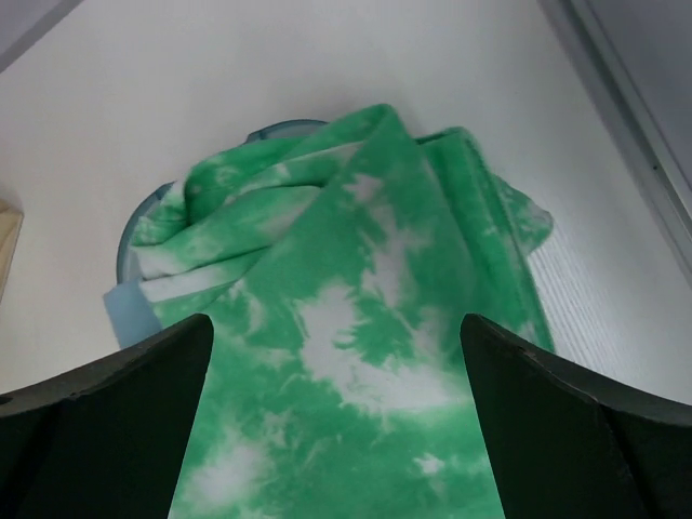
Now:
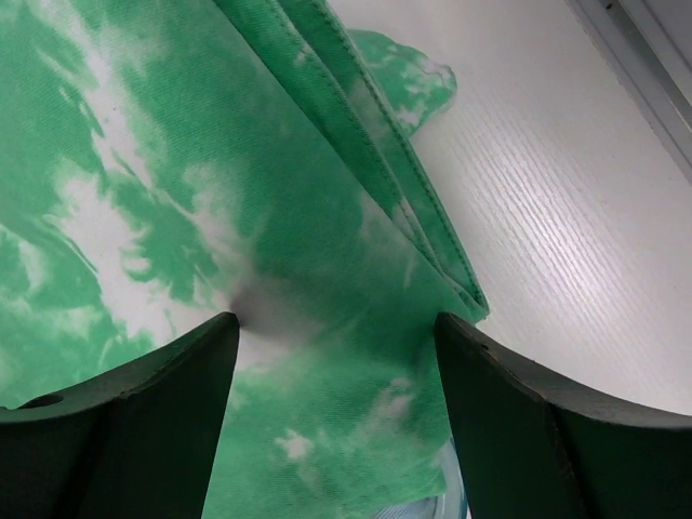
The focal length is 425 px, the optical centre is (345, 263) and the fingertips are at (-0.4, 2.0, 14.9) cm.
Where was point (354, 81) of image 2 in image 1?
[506, 236]
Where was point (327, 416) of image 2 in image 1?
[460, 448]
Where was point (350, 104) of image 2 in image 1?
[506, 254]
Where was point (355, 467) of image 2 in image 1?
[475, 484]
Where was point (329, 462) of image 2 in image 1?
[455, 479]
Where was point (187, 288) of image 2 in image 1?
[378, 359]
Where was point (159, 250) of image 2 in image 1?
[365, 333]
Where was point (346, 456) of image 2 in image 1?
[470, 476]
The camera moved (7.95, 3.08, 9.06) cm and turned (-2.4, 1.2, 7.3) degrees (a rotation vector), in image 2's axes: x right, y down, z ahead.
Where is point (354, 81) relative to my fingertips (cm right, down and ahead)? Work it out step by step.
In image 1: (506, 236)
Lens distortion: small
Without the rotation = (506, 236) rotated by (2.4, -1.2, -7.3) degrees = (491, 199)
Parallax in x = 491 − 354 = 137 px
Pixels from centre = 491 − 345 = 146 px
Depth = (focal length × move right − pixels from centre × move ahead) / parallax = (425 × 7.95 − 146 × 9.06) / 137 = (3378.75 − 1322.76) / 137 = 2055.99 / 137 = 15.0 cm
Right of the camera = (x − centre x) × depth / focal length = (354 − 345) × 15.0 / 425 = 0.3 cm
Down from the camera = (y − centre y) × depth / focal length = (81 − 263) × 15.0 / 425 = -6.4 cm
From the fingertips = (right, down, depth) − fingertips = (0.3, -6.4, 15.0) − (-0.4, 2.0, 14.9) = (0.7, -8.4, 0.1) cm
Between the fingers? no
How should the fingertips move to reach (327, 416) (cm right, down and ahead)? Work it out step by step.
In image 1: (460, 448)
Lens distortion: small
Without the rotation = (460, 448) rotated by (2.4, -1.2, -7.3) degrees = (470, 411)
Parallax in x = 470 − 327 = 143 px
Pixels from centre = 470 − 345 = 125 px
Depth = (focal length × move right − pixels from centre × move ahead) / parallax = (425 × 7.95 − 125 × 9.06) / 143 = (3378.75 − 1132.5) / 143 = 2246.25 / 143 = 15.7 cm
Right of the camera = (x − centre x) × depth / focal length = (327 − 345) × 15.7 / 425 = -0.7 cm
Down from the camera = (y − centre y) × depth / focal length = (416 − 263) × 15.7 / 425 = 5.7 cm
From the fingertips = (right, down, depth) − fingertips = (-0.7, 5.7, 15.7) − (-0.4, 2.0, 14.9) = (-0.3, 3.7, 0.8) cm
Between the fingers? no
